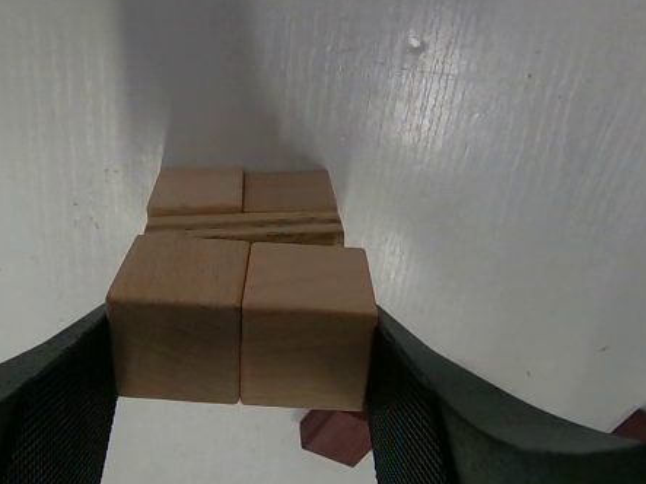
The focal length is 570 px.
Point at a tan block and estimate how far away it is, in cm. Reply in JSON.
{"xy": [177, 287], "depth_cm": 13.0}
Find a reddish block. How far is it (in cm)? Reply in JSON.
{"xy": [336, 436], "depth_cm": 25.3}
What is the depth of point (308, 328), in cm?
12.6
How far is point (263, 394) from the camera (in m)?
0.135
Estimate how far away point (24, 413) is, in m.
0.086
